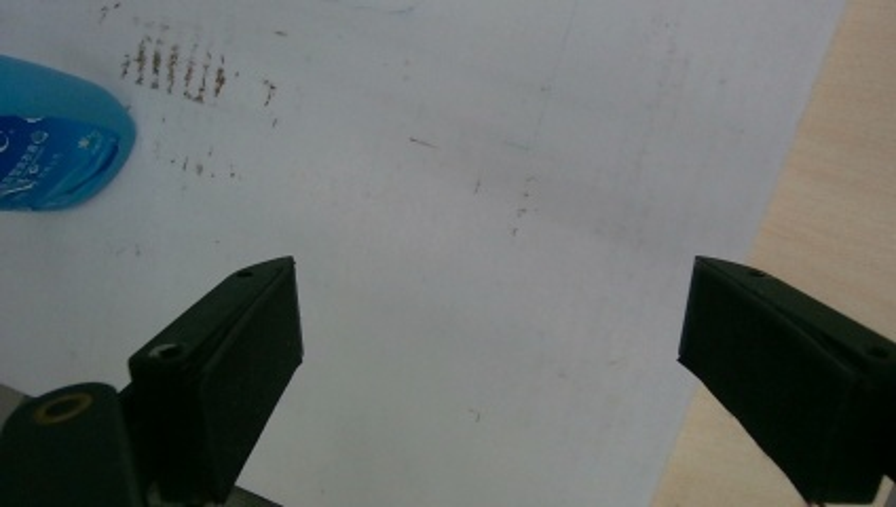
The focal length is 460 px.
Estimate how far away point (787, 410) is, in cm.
7.1
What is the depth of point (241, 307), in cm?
7.6
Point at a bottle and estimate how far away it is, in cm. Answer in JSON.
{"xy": [58, 136], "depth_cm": 24.1}
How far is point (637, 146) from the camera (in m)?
0.240
